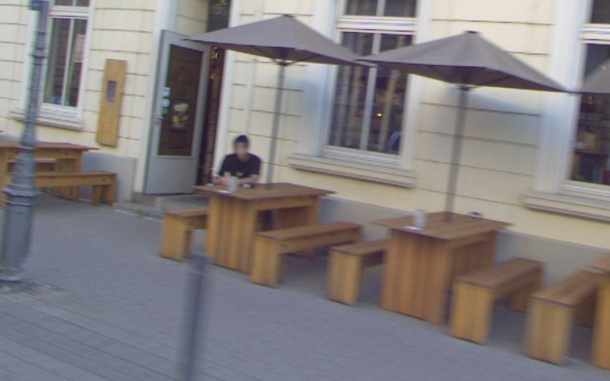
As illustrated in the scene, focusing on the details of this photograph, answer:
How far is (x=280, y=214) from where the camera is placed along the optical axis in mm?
8235

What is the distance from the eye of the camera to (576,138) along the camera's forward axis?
7.17 meters

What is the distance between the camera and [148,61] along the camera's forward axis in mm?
10367

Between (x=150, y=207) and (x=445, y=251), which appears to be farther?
(x=150, y=207)

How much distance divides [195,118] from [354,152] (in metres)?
3.26

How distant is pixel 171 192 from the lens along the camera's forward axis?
10479 millimetres

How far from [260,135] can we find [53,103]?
17.8 feet

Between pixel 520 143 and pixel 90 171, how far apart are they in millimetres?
6684

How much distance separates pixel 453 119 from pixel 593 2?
5.97 ft

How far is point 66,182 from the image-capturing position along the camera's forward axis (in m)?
9.87

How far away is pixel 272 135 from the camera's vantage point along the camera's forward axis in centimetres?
885

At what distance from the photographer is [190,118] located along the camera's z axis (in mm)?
10731

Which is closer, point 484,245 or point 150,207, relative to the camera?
point 484,245

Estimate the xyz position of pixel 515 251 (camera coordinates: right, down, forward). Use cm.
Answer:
(212, 60, 692)

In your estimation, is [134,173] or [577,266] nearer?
[577,266]

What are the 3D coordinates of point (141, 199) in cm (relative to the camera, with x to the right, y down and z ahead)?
(-226, 11, 1033)

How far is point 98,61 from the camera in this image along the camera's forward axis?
10974mm

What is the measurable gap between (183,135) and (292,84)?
8.34ft

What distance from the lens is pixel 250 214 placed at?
7.10m

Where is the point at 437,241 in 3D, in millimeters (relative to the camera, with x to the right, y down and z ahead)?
(1129, 418, 5900)

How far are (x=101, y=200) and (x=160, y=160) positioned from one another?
113 cm

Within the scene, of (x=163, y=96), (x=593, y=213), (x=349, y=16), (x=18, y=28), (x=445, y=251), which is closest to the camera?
(x=445, y=251)

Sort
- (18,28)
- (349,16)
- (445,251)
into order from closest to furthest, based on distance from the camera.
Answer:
1. (445,251)
2. (349,16)
3. (18,28)
